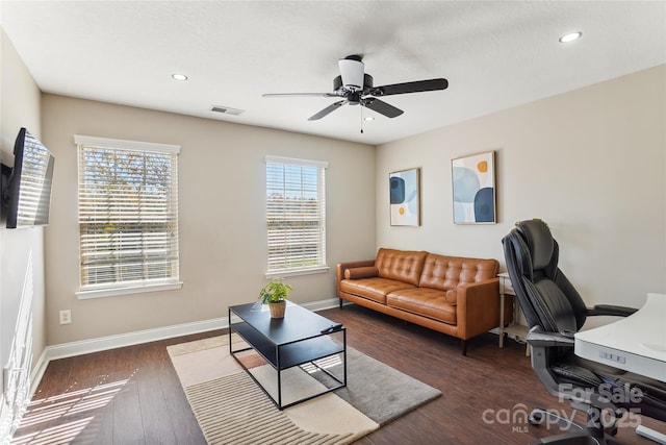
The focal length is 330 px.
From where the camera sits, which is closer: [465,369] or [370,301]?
[465,369]

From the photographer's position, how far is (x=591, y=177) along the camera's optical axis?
314cm

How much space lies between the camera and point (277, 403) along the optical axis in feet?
7.87

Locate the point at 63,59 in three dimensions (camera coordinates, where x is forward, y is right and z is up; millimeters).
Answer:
(2553, -2082, 1256)

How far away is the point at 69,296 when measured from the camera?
3.31m

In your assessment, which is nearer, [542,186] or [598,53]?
[598,53]

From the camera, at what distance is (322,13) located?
1.98 meters

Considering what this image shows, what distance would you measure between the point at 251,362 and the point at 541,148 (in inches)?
145

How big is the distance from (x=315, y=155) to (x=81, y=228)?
118 inches

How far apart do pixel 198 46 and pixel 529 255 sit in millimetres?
2632

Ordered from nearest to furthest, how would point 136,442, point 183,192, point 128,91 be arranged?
point 136,442 < point 128,91 < point 183,192

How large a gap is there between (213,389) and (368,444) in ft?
4.37

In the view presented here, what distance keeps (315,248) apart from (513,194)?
2.74 metres

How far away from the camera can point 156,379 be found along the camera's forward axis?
9.21 ft

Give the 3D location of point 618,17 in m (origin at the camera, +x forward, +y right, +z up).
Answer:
(2.05, 1.78, 1.28)

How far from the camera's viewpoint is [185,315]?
154 inches

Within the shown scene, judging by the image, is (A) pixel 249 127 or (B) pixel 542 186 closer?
(B) pixel 542 186

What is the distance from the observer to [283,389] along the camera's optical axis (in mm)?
2619

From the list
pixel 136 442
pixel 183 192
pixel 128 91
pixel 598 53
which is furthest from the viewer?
pixel 183 192

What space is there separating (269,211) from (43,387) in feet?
9.17

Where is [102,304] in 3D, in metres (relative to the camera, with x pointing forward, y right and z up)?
(3.46, -2.42, -0.86)

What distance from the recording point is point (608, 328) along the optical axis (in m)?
1.59

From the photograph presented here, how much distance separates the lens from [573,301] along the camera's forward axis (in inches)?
89.1
